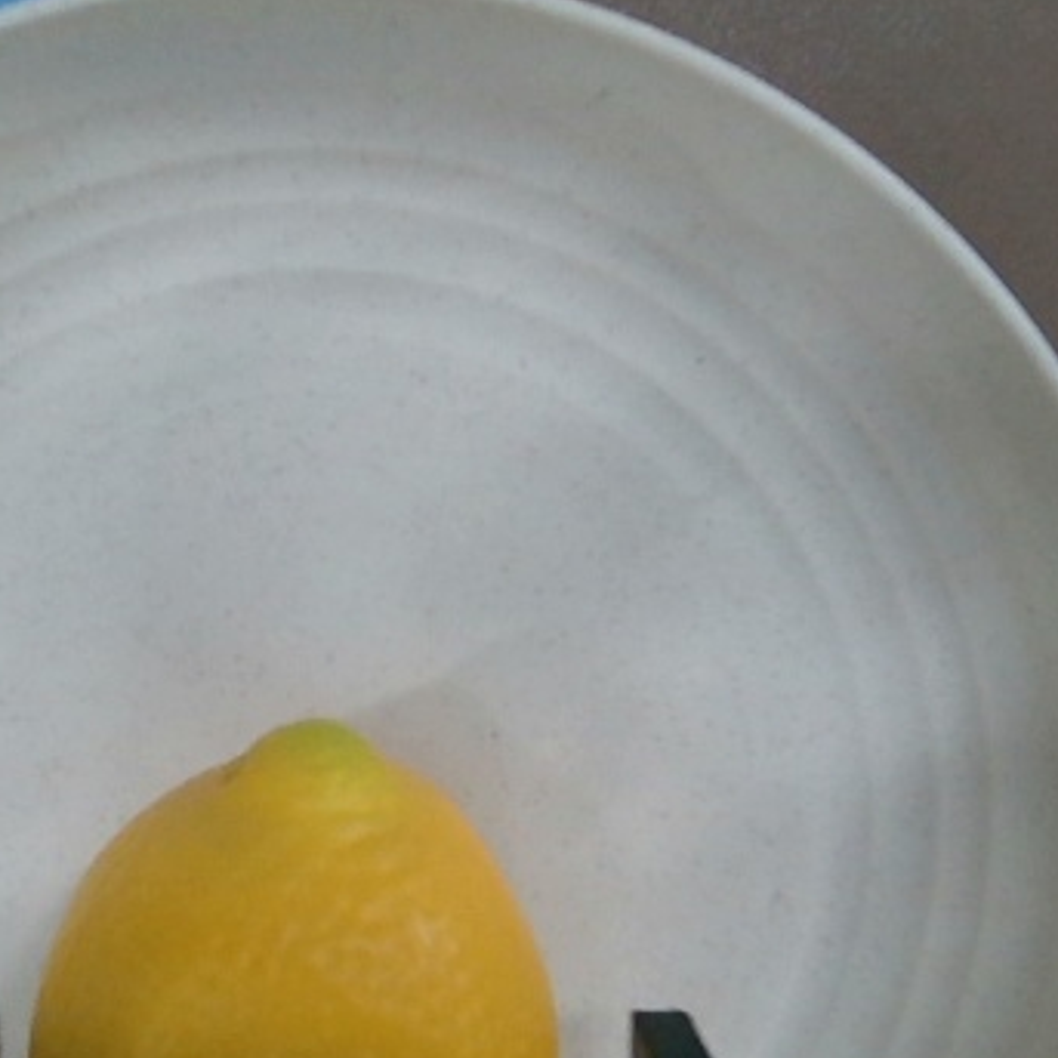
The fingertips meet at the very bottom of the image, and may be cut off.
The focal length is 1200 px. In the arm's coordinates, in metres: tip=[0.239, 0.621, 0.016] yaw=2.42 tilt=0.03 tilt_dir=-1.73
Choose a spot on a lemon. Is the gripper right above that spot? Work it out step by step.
Lemon: at (297, 1050)
Where the gripper would land: (314, 1043)
Error right in the picture ≈ 0.000 m
Error up in the picture ≈ 0.016 m
Picture right, in the arm's axes = (cos(yaw), sin(yaw)) = (cos(2.42), sin(2.42)) = (-0.751, 0.661)
Picture up, in the arm's axes = (-sin(yaw), cos(yaw)) = (-0.661, -0.751)
Move = error right × picture right + error up × picture up = 0.000 × (-0.751, 0.661) + 0.016 × (-0.661, -0.751) = (-0.011, -0.012) m
Target = tip + move = (0.239, 0.621) + (-0.011, -0.012) = (0.228, 0.609) m
Length of the move = √((-0.011)² + (-0.012)²) = 0.016 m
Lined up (within 0.02 m)? 0.016 < 0.02, so yes
